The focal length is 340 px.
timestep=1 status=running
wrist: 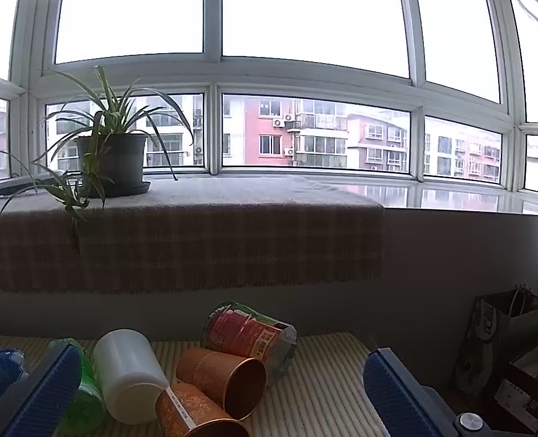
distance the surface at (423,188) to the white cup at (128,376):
144.4 cm
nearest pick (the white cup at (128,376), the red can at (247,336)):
the white cup
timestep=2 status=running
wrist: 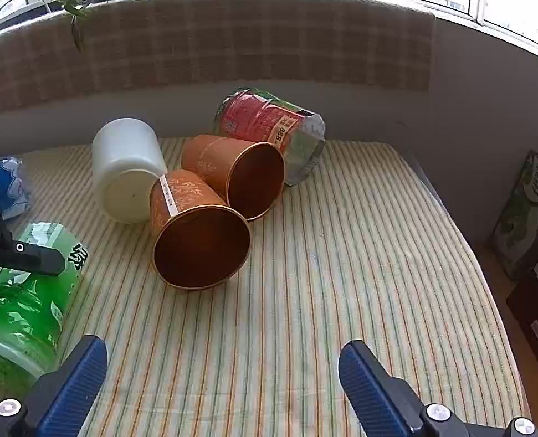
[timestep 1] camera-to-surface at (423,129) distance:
141.4 cm
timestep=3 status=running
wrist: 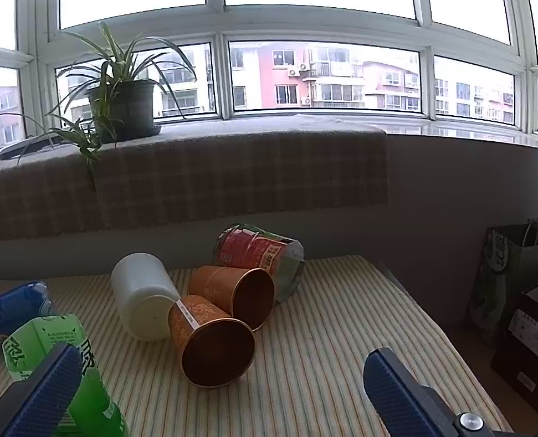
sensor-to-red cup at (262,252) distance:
40.6 cm
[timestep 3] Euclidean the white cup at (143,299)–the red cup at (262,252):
15.1 cm
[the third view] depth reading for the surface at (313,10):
116.4 cm
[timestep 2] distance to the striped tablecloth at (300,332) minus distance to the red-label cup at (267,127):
-9.3 cm
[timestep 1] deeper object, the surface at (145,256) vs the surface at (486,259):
the surface at (486,259)
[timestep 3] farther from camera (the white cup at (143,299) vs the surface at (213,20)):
the surface at (213,20)
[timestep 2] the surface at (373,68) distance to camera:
43.8 cm
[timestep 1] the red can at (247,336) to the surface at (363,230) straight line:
28.1 cm
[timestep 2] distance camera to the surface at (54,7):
54.1 cm
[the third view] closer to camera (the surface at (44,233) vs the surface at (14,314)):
the surface at (14,314)
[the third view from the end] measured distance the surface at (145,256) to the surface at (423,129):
137.2 cm
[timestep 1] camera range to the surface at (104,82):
56.0 cm
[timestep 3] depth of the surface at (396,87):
135.7 cm
